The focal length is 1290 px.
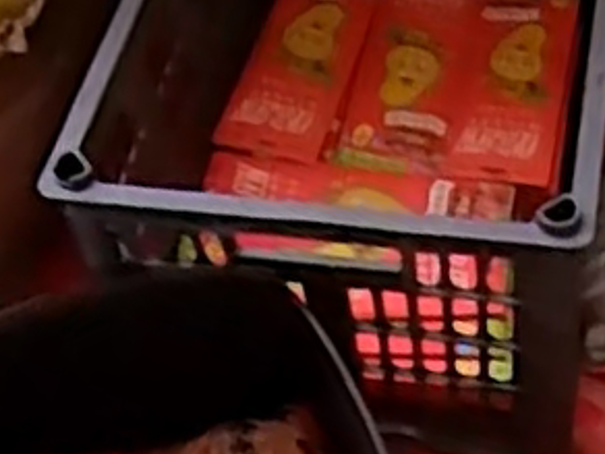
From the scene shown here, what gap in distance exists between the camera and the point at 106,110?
871mm

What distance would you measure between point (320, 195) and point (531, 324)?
259 mm

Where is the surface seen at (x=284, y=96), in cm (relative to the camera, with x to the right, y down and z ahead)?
(-1.4, -11.0, 109.4)

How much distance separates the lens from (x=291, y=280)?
0.82 metres

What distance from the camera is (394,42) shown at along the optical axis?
1.13m

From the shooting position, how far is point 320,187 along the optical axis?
1.04 m

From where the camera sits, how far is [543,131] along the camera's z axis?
104.5cm

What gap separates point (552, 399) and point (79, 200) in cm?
34.1

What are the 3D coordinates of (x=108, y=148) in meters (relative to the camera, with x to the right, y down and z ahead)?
(-0.128, -0.052, 0.872)

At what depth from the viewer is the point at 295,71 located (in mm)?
1111

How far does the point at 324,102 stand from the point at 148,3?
21.6 centimetres

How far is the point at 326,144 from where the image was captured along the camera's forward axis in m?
1.06

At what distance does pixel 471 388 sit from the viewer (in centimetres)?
91.6

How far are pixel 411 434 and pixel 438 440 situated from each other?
0.02 m

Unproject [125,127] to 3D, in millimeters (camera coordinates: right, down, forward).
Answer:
(-122, -69, 903)

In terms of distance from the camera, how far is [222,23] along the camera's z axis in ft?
3.51
